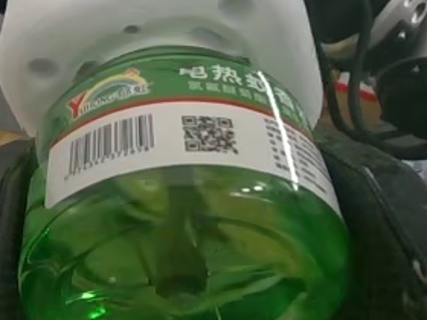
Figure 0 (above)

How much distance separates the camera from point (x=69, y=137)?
7.1 cm
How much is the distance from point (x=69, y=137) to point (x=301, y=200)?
2.8 cm
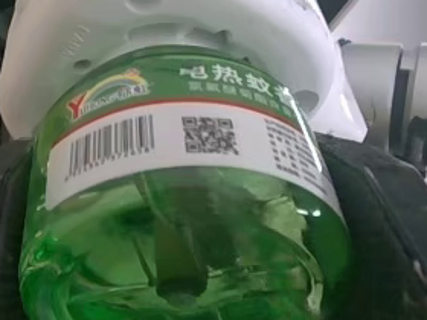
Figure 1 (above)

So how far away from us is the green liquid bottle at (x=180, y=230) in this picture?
7.0 cm
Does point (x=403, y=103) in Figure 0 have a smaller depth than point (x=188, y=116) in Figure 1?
no
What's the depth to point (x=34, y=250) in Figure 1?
6.7 cm
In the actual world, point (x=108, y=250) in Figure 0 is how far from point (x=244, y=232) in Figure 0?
1.5 cm
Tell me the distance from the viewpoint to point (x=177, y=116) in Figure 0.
6.8 cm
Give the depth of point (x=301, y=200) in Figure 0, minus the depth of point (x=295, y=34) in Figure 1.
-2.4 cm
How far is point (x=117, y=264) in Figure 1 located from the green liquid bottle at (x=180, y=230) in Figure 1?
0.9 cm
